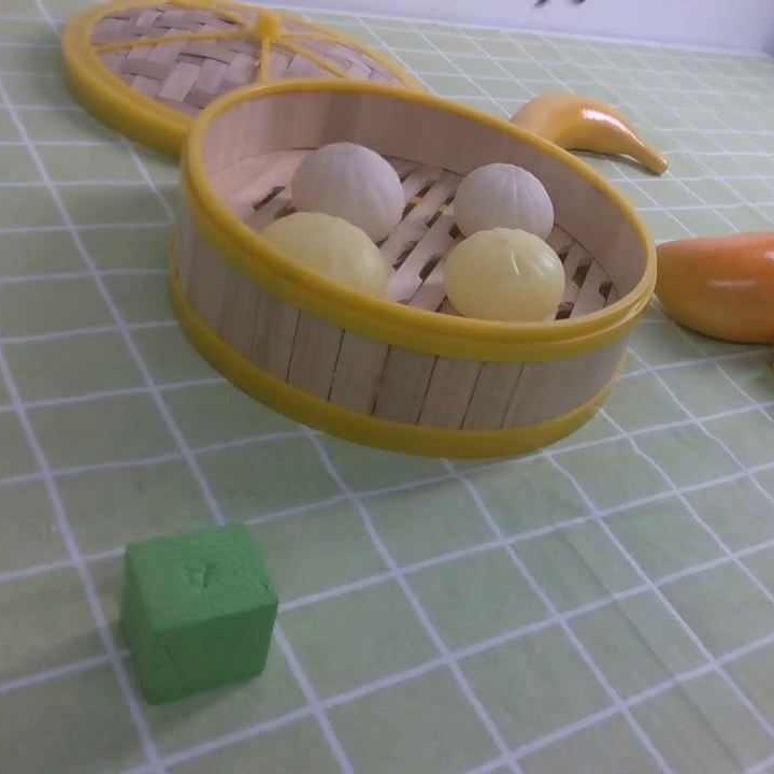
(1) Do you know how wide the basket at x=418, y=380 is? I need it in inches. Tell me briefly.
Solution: The basket at x=418, y=380 measures 7.7 inches across.
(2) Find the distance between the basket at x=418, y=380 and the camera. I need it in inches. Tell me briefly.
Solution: From where the picture was taken, the basket at x=418, y=380 is about 15.0 inches away.
